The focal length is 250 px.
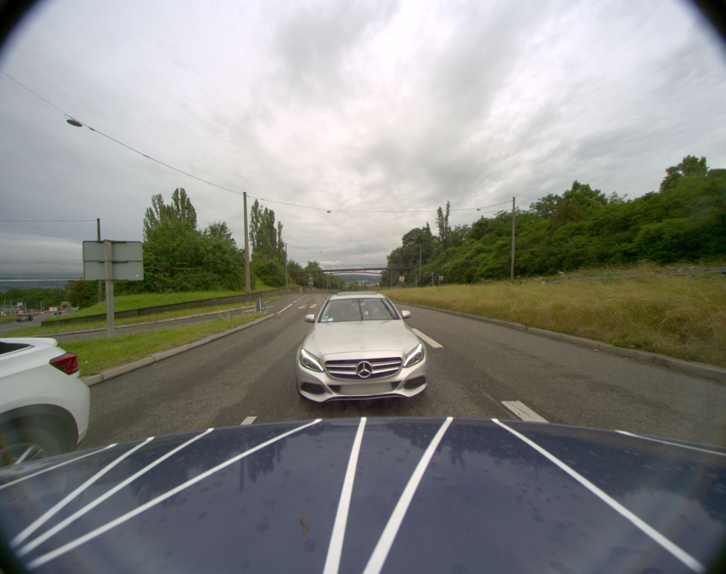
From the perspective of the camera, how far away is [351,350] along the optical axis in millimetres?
3397

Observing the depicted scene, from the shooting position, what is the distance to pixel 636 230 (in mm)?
22238

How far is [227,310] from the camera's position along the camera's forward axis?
69.9 feet

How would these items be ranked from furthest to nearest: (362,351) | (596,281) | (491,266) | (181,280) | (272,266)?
(272,266) > (491,266) > (181,280) > (596,281) > (362,351)

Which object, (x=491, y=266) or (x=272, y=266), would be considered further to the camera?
(x=272, y=266)

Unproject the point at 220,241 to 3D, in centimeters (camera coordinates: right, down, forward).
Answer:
(-1674, -558, 2963)

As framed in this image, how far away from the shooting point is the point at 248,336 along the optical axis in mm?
9487

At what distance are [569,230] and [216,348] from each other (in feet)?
121

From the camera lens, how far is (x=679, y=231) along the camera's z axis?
1868cm

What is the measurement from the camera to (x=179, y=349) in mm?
6988

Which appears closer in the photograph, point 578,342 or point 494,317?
point 578,342

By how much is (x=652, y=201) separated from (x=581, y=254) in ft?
23.1

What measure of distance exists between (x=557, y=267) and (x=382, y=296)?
1959cm

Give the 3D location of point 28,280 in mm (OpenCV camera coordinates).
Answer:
(-66517, -1932, 50556)

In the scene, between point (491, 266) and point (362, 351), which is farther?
point (491, 266)

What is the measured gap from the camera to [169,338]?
860 centimetres

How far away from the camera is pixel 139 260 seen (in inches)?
385

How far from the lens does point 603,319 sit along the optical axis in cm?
652

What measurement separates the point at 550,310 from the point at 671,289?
8.17ft

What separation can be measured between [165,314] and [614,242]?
3815 centimetres

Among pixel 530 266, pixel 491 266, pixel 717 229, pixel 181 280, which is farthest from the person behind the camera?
pixel 491 266

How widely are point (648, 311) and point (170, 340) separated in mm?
13080

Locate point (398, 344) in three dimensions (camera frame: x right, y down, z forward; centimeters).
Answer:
(49, 78, 365)
